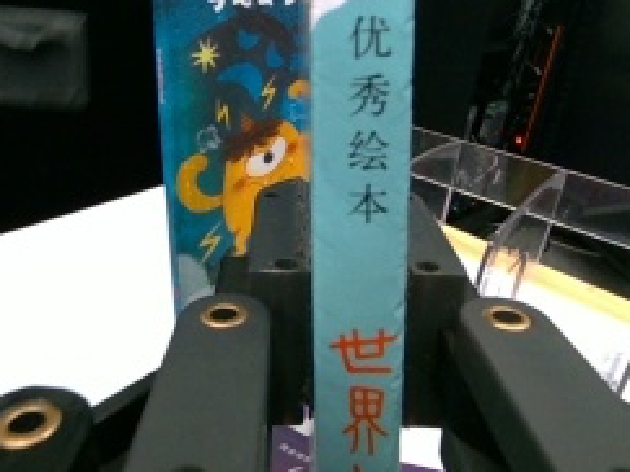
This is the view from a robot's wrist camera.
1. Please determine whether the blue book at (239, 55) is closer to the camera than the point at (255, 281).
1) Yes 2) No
2)
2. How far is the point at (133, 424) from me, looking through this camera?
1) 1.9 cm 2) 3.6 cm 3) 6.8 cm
3)
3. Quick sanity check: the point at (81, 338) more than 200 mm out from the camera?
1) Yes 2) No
1)
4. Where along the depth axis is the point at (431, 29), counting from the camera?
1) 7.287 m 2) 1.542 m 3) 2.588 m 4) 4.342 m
2)
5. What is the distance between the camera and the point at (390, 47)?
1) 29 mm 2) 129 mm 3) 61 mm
3)
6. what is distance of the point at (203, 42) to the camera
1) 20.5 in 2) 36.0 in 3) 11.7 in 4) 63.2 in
3)
